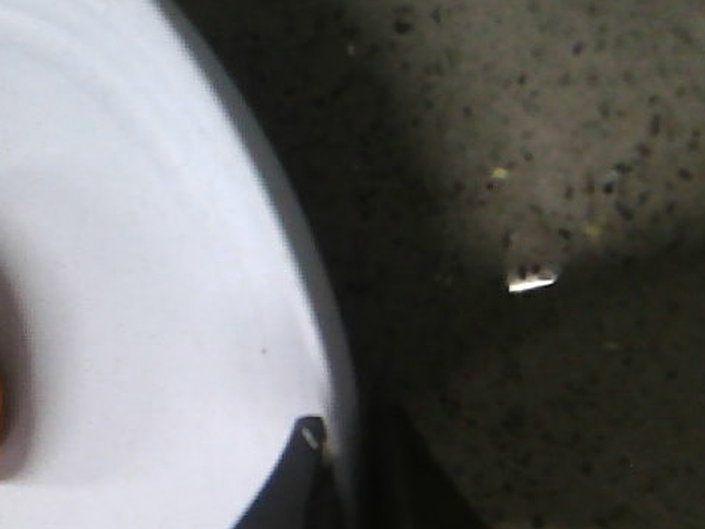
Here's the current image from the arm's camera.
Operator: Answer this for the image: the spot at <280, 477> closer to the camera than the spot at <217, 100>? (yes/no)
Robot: Yes
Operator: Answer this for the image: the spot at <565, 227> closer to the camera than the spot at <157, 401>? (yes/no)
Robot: Yes
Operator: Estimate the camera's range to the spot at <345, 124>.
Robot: 13.4 centimetres
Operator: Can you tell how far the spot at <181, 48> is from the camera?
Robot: 12.8 centimetres
